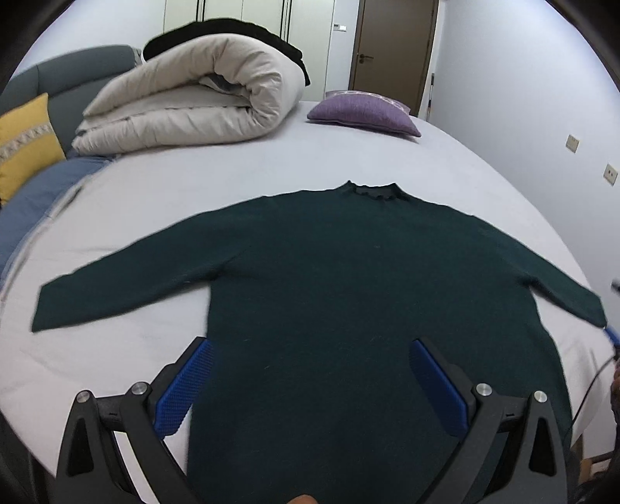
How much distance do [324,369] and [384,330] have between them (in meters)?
0.080

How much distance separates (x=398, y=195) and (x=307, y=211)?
0.203 metres

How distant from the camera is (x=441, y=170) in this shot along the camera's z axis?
61.2cm

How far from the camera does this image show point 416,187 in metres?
0.499

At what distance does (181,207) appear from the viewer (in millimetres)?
368

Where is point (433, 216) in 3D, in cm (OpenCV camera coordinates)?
(23.8, -8.7, 40.7)

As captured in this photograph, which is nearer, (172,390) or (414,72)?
(172,390)

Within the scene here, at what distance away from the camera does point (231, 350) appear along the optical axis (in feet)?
0.699

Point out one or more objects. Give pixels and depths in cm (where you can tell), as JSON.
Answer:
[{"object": "purple pillow", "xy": [364, 113], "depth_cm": 73.1}, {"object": "big rolled cream blanket", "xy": [193, 92], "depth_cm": 56.0}, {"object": "bed", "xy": [271, 163], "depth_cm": 49.8}, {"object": "yellow cushion", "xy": [23, 135]}, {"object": "collar", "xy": [371, 190], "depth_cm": 44.6}]

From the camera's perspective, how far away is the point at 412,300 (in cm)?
26.9

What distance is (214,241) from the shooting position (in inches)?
12.29

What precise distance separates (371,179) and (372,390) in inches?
16.86

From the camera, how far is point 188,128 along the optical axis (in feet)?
1.773

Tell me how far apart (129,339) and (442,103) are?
301.7cm

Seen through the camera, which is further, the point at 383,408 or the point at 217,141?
the point at 217,141

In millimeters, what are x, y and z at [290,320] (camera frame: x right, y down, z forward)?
(-19, 60, 243)

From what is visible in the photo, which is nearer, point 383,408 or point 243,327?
point 383,408

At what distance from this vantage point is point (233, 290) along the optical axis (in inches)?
10.33
